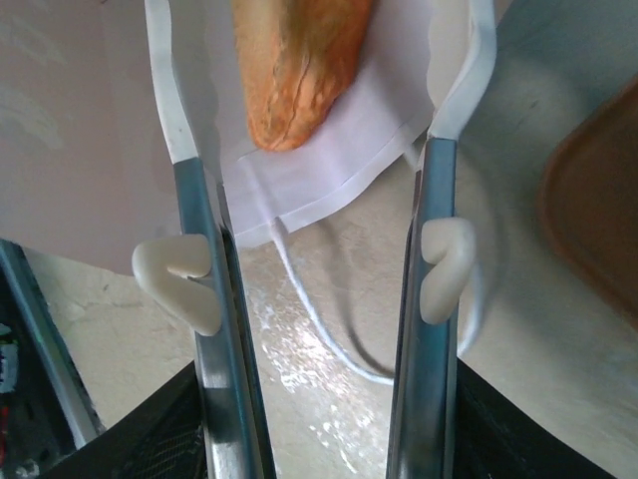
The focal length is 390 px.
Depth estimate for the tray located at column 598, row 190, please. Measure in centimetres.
15.1
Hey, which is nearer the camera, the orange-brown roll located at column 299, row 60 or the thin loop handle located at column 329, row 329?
orange-brown roll
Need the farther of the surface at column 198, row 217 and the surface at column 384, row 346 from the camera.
surface at column 384, row 346
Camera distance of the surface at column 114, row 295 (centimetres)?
27.0
